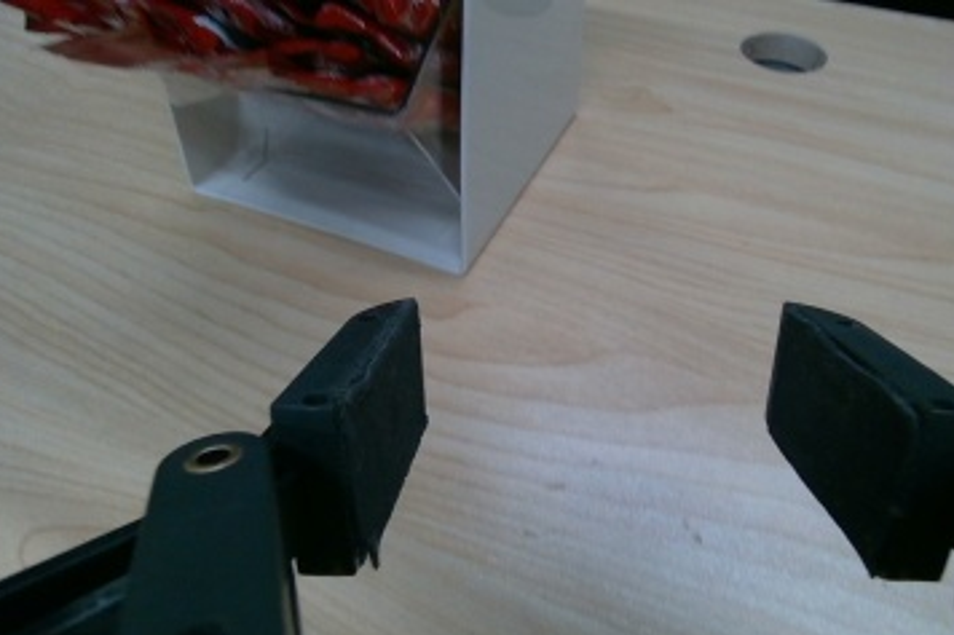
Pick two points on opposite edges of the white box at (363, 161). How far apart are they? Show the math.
Real span ≈ 16.8 cm
Edge pixels: (222, 197), (575, 108)
Apparent span = √((575 - 222)² + (197 - 108)²) = 364 px
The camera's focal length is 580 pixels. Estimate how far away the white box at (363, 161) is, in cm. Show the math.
Distance = focal length · real span / apparent span = 580 · 16.8 / 364 = 26.8 cm
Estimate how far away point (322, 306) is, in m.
0.22
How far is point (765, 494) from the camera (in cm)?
17.4
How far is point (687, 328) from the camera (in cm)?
21.2
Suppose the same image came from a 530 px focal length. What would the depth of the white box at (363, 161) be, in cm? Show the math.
Distance = focal length · real span / apparent span = 530 · 16.8 / 364 = 24.5 cm
